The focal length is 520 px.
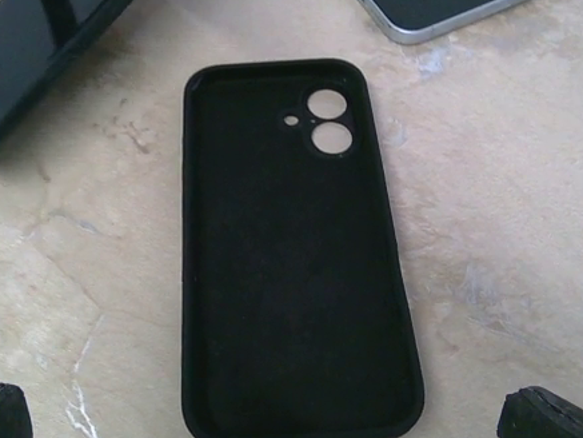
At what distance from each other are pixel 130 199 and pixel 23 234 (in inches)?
1.66

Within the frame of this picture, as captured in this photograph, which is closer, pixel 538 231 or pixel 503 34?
pixel 538 231

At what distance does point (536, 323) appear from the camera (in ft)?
0.613

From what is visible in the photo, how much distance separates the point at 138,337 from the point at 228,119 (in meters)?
0.096

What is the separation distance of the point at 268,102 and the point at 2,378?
147 millimetres

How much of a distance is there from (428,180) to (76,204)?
0.139 meters

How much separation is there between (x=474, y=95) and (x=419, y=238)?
7.5 centimetres

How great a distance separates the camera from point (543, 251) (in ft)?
0.656

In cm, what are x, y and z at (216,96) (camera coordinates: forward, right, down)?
(22.4, -3.2, -5.2)

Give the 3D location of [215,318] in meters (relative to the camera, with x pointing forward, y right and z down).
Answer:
(0.180, -0.027, 0.035)

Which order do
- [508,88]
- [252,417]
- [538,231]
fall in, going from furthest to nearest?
[508,88] → [538,231] → [252,417]

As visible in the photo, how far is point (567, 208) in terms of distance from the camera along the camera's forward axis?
0.209 meters

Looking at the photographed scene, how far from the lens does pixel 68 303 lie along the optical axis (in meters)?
0.182

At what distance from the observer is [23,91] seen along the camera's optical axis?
18.9cm

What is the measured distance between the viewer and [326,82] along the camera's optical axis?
9.05 inches

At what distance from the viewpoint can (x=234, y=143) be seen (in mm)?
213

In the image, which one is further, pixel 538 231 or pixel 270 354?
pixel 538 231

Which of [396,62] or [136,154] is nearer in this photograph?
[136,154]

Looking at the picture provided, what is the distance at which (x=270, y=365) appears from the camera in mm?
173

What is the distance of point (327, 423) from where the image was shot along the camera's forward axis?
16.6 cm

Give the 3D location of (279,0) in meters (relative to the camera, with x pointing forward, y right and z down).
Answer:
(0.254, -0.006, -0.105)

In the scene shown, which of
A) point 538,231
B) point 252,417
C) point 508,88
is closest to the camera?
point 252,417

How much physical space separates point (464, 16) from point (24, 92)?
0.191 meters
